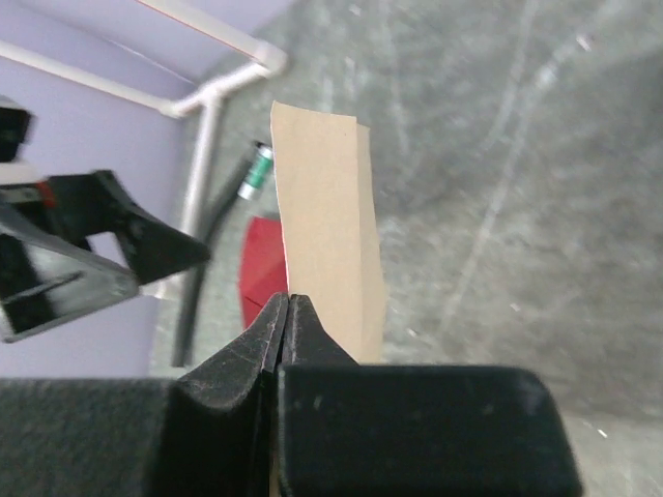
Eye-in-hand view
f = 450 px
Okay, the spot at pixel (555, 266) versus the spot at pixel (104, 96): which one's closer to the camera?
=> spot at pixel (555, 266)
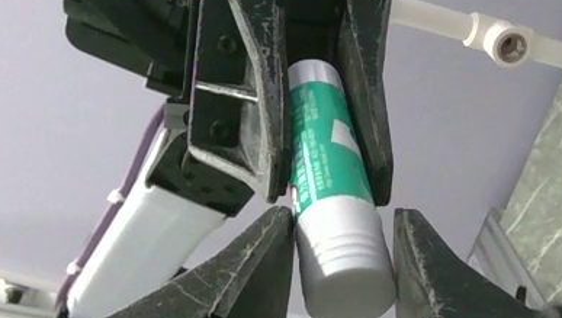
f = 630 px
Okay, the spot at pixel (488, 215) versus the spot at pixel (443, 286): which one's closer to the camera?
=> spot at pixel (443, 286)
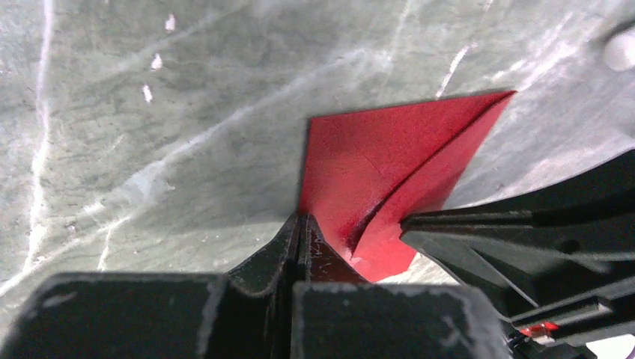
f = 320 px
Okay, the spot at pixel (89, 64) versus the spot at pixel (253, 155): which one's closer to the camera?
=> spot at pixel (89, 64)
